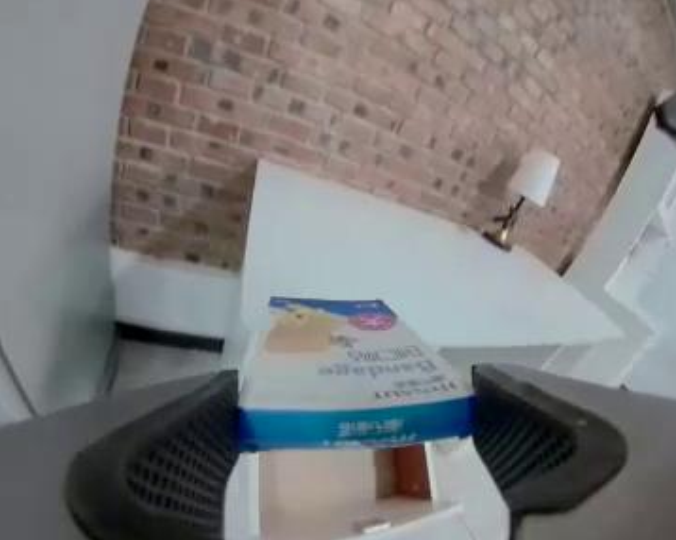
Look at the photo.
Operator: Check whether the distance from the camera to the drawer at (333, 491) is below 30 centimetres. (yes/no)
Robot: no
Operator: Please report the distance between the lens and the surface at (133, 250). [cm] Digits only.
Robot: 80.6
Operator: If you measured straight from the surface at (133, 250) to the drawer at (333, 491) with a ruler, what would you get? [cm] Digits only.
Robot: 85.6
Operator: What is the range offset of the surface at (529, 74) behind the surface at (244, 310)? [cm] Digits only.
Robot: 44.5
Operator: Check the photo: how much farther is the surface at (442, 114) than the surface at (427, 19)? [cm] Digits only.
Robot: 18.5
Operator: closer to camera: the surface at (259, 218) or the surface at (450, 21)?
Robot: surface at (259, 218)
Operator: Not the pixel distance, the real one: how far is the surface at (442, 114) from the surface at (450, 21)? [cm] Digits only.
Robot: 28.4
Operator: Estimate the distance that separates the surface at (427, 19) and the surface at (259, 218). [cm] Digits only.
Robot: 72.2
